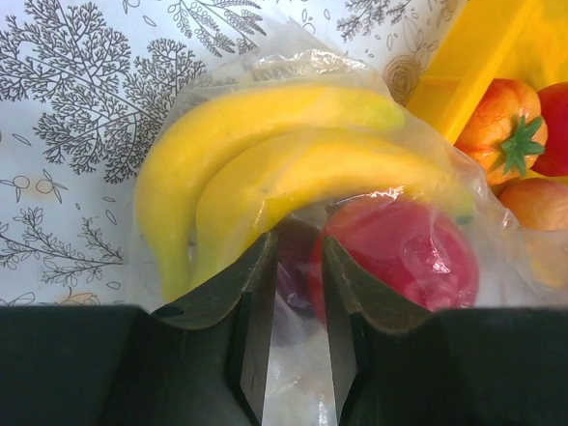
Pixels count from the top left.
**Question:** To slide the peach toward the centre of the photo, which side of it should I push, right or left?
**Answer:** right

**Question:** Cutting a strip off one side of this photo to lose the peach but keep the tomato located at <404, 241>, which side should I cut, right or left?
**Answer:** right

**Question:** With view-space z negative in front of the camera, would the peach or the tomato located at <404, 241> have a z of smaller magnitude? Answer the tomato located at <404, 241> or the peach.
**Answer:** the tomato

